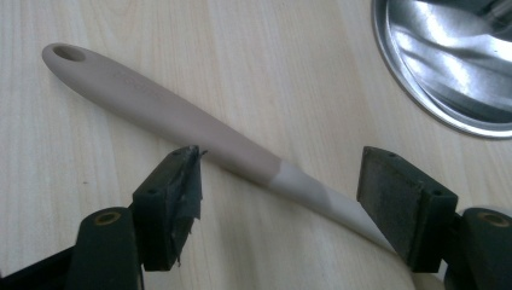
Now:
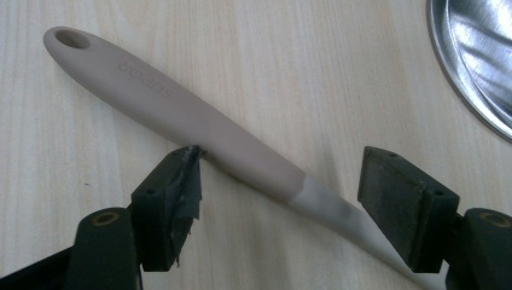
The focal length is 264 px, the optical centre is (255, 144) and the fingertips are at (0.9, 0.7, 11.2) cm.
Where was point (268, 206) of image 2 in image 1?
[250, 189]
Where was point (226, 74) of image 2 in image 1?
[207, 80]
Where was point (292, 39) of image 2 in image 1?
[262, 48]
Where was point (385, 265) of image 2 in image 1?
[355, 234]
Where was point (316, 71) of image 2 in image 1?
[285, 75]
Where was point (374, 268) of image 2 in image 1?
[346, 238]
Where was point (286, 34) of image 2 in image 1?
[257, 44]
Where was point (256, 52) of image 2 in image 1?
[232, 60]
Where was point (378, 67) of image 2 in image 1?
[336, 69]
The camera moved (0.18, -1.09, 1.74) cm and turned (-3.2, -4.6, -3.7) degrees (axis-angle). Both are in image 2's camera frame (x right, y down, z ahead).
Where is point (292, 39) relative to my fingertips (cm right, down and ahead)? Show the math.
Same point in image 1: (262, 48)
Lens distortion: small
Corrected for the turn = (262, 48) rotated by (3.2, 4.6, 3.7) degrees = (291, 32)
Parallax in y = 32 - 39 = -7 px, too small to triangulate
Depth ≈ 12.9 cm
Right of the camera = (x - centre x) * depth / focal length = (292 - 255) * 12.9 / 264 = 1.8 cm
Down from the camera = (y - centre y) * depth / focal length = (39 - 144) * 12.9 / 264 = -5.1 cm
Offset = (right, down, depth) - fingertips = (1.8, -5.1, 12.9) - (0.9, 0.7, 11.2) = (0.9, -5.8, 1.7) cm
Between the fingers? no
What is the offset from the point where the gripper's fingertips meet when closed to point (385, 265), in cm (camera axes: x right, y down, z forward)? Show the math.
Same point in image 1: (355, 234)
Lens distortion: small
Corrected for the turn = (355, 234) rotated by (3.2, 4.6, 3.7) degrees = (372, 228)
Parallax in y = 228 - 265 = -37 px
Pixels from centre = 228 - 144 = 84 px
Depth = (focal length * move down - pixels from centre * move ahead) / parallax = (264 * (-1.09) - 84 * 1.74) / (-37) = (-287.76 - 146.16) / (-37) = -433.92 / (-37) = 11.7 cm
Right of the camera = (x - centre x) * depth / focal length = (385 - 255) * 11.7 / 264 = 5.8 cm
Down from the camera = (y - centre y) * depth / focal length = (265 - 144) * 11.7 / 264 = 5.4 cm
Offset = (right, down, depth) - fingertips = (5.8, 5.4, 11.7) - (0.9, 0.7, 11.2) = (4.9, 4.7, 0.5) cm
Between the fingers? no
